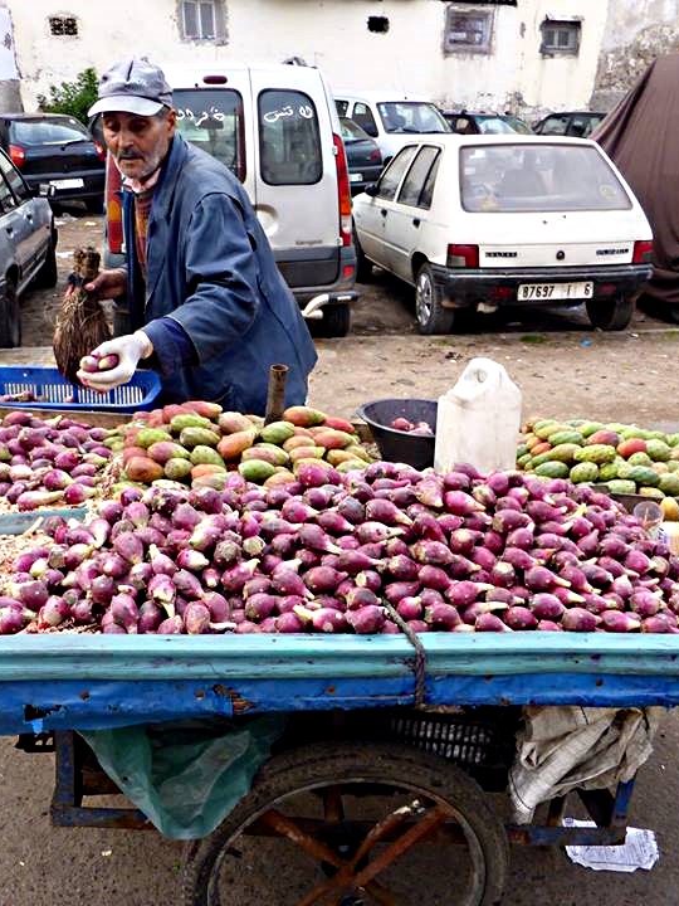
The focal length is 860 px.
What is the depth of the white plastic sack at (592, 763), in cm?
203.1
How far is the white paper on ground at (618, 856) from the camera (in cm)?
265.0
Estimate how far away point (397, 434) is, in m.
3.045
